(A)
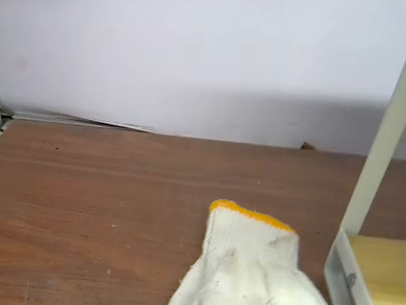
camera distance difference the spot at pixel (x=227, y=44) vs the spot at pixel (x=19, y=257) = 0.178 m.
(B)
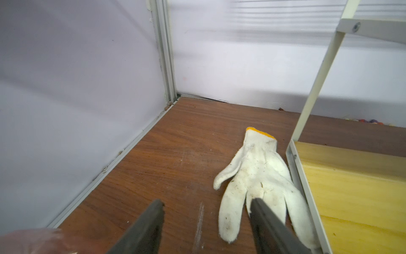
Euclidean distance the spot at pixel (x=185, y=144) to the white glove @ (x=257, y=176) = 0.152 m.
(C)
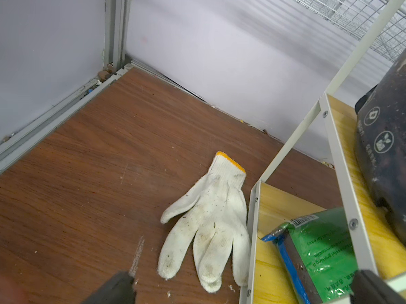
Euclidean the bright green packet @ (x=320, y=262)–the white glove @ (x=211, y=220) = 0.146 m.
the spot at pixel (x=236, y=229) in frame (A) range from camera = 0.296 m.
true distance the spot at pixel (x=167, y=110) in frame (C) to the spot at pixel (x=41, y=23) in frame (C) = 0.207 m.
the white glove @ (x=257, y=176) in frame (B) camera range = 0.224 m.
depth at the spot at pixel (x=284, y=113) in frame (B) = 0.405 m.
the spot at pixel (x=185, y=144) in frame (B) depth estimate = 0.305 m.
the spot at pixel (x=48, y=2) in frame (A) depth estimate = 0.432 m.
